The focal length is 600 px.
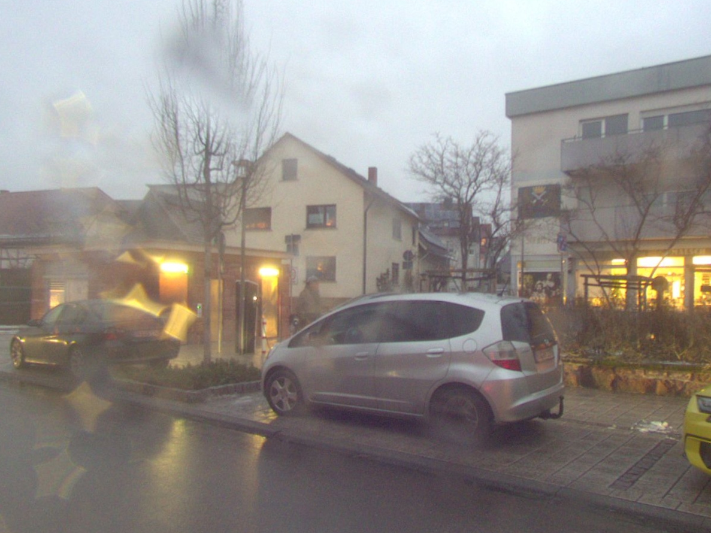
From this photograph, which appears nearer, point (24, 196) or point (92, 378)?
point (92, 378)

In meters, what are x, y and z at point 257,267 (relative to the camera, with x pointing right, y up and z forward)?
(-3.29, -0.04, 20.24)

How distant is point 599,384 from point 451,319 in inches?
119

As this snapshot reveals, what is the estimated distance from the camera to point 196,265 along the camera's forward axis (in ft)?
59.5

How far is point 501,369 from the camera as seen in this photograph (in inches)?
224

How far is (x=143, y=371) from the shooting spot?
399 inches

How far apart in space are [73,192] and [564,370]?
177ft

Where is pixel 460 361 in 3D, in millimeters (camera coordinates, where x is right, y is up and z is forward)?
(1043, -910, 5886)

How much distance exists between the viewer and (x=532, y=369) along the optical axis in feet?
19.2

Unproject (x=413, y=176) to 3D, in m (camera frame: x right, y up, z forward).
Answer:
(1.17, 1.76, 12.08)

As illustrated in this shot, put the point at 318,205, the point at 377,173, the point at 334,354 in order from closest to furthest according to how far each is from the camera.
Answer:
the point at 334,354 < the point at 318,205 < the point at 377,173

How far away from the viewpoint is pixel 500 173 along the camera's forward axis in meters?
12.2

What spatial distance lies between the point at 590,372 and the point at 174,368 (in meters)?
6.90

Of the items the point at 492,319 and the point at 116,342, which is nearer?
the point at 492,319

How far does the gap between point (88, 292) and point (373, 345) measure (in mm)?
14591

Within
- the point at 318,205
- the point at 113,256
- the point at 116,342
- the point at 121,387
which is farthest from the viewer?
the point at 318,205

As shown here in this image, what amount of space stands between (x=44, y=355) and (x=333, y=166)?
21.5 metres

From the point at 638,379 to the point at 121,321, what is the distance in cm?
847

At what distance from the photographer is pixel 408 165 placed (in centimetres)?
1164

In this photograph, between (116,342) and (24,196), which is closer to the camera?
(116,342)

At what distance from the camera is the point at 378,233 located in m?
32.9

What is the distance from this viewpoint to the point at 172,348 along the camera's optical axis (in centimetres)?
1090

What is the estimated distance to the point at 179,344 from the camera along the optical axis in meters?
11.1
